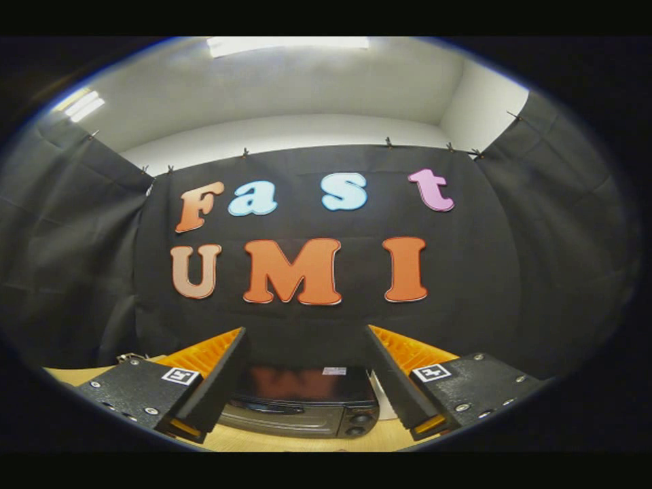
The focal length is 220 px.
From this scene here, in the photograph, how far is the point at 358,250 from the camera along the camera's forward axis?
86.8 cm

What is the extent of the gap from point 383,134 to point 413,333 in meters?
2.165

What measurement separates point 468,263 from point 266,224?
905mm

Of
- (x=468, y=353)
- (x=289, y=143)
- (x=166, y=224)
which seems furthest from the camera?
(x=289, y=143)

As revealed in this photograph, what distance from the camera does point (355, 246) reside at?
873 millimetres

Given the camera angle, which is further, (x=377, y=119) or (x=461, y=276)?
(x=377, y=119)

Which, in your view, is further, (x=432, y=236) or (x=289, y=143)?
(x=289, y=143)

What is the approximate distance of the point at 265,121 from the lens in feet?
6.671

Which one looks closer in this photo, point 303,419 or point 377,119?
point 303,419

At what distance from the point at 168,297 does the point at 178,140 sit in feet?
7.450

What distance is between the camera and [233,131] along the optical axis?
198.2cm

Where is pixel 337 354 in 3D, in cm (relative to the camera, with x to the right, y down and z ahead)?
(5.5, 48.4, 75.7)

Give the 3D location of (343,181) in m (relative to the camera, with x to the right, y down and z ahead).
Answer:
(0.084, -0.323, 0.963)

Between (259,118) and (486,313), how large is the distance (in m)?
2.764

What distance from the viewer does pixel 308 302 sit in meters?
0.822

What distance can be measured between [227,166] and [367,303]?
3.411 ft

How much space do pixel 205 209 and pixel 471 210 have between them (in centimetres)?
130.3

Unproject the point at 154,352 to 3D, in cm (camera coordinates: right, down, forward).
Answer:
(-92.2, 67.1, 80.0)

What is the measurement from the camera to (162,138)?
196.1 centimetres

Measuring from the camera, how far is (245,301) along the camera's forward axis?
0.841 meters

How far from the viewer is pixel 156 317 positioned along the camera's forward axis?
85.7 centimetres

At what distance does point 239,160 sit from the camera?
41.64 inches

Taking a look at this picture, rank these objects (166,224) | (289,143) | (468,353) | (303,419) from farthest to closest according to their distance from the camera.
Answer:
1. (289,143)
2. (166,224)
3. (468,353)
4. (303,419)
